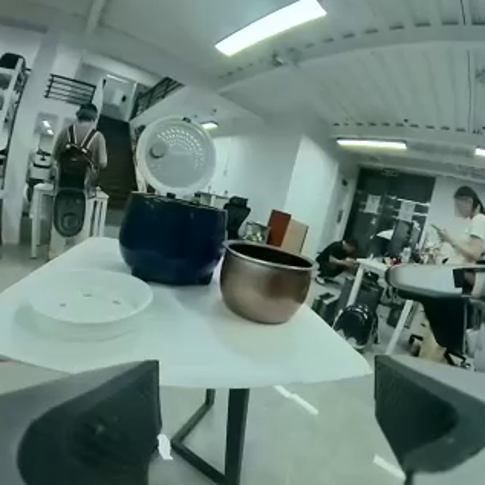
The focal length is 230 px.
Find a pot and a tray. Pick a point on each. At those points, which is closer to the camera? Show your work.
Pot: pixel (266, 282), depth ≈ 44.1 cm
Tray: pixel (91, 300), depth ≈ 36.5 cm
Depths: 36.5 < 44.1
Closer: tray
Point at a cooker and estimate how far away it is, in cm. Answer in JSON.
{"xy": [172, 237], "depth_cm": 50.0}
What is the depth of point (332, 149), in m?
4.319
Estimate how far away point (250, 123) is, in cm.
438.5
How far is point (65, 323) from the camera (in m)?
0.242
